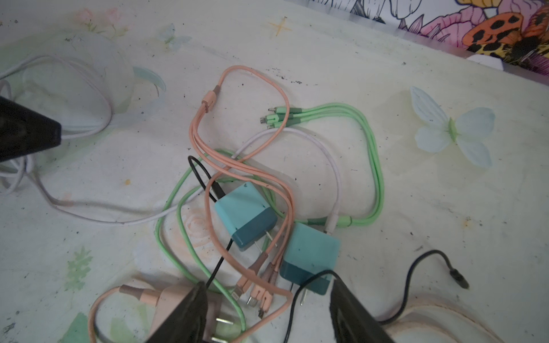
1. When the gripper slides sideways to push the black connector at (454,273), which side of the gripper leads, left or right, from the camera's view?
right
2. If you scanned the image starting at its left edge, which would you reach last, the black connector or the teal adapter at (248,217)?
the black connector
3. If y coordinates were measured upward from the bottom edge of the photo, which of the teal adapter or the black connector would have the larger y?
the teal adapter
